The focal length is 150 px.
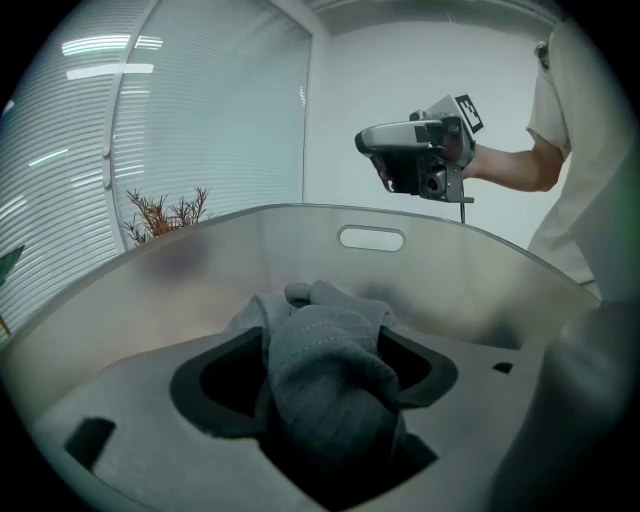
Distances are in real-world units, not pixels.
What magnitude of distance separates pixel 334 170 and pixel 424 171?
1063 mm

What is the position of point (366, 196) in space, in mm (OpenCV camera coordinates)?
(340, -434, 1058)

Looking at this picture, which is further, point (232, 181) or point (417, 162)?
point (232, 181)

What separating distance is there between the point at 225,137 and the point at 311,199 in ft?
2.453

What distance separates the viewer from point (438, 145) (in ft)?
0.413

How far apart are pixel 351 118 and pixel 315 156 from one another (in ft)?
1.401

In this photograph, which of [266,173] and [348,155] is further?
[348,155]

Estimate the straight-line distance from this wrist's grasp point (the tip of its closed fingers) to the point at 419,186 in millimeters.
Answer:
219

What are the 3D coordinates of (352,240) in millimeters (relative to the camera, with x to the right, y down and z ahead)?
(246, -110, 1152)

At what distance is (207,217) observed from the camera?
60.0 centimetres

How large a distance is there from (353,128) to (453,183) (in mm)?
1190

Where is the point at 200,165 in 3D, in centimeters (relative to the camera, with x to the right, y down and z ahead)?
(-52.0, -38.6, 49.2)

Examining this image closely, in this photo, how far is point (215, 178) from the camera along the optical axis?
57.1cm

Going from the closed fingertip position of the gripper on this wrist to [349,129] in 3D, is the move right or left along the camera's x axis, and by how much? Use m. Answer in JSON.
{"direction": "right", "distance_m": 0.214}

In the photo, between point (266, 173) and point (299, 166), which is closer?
point (266, 173)

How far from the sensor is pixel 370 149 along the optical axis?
0.150 metres

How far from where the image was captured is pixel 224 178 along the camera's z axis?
609 mm

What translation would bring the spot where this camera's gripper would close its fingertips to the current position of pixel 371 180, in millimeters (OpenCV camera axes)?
(367, -604, 911)

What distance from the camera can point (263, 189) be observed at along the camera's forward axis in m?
0.820

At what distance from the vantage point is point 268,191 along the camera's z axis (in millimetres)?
856

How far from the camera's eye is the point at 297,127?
84.9 cm

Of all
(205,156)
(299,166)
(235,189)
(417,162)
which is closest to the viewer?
(417,162)

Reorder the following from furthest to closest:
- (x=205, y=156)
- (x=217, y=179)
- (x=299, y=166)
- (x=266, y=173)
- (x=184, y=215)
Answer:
(x=299, y=166), (x=266, y=173), (x=217, y=179), (x=205, y=156), (x=184, y=215)

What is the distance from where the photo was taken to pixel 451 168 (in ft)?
0.472

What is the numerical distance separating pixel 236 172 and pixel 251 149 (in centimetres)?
15.5

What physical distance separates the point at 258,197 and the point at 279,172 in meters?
0.226
